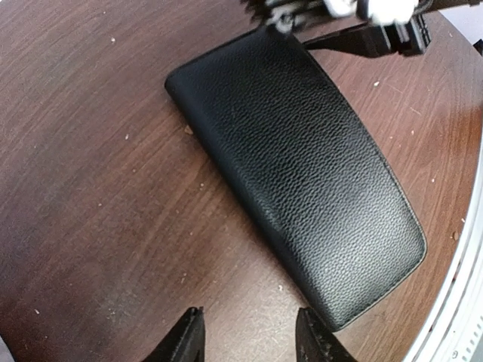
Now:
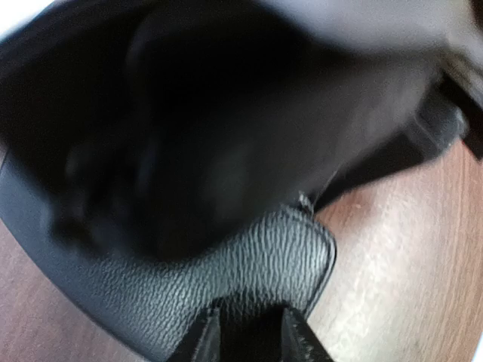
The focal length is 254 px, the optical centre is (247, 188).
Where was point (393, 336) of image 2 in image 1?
hidden
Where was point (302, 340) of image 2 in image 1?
on the gripper
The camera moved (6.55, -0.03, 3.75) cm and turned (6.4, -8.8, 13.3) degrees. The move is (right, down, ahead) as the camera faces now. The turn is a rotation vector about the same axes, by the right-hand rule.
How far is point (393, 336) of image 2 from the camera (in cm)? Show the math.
Match in image 1: hidden, so can't triangulate
Depth: about 11.4 cm
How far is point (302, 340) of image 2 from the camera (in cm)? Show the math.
Match in image 1: it moves with the camera, so can't triangulate
Depth: about 6.9 cm
